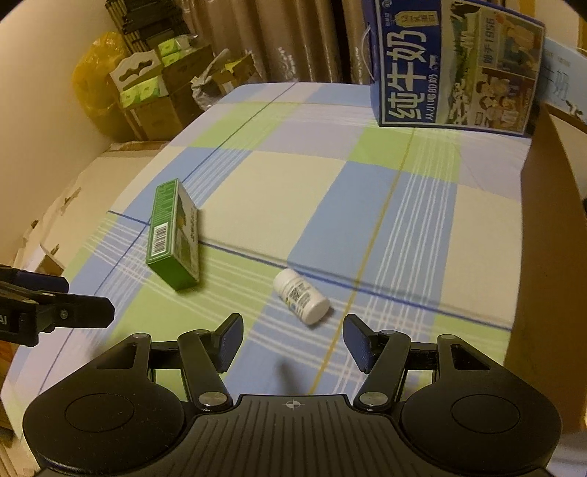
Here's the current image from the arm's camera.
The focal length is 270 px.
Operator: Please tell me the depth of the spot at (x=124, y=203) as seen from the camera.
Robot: 391 millimetres
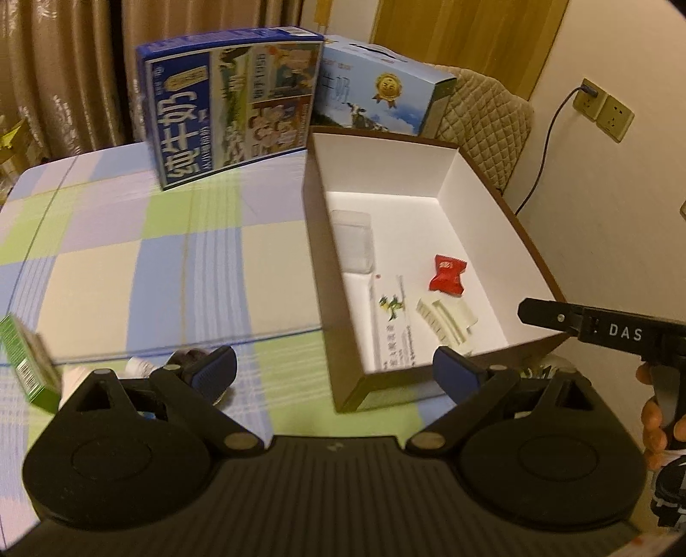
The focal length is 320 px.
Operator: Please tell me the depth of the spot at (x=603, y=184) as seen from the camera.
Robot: 545 millimetres
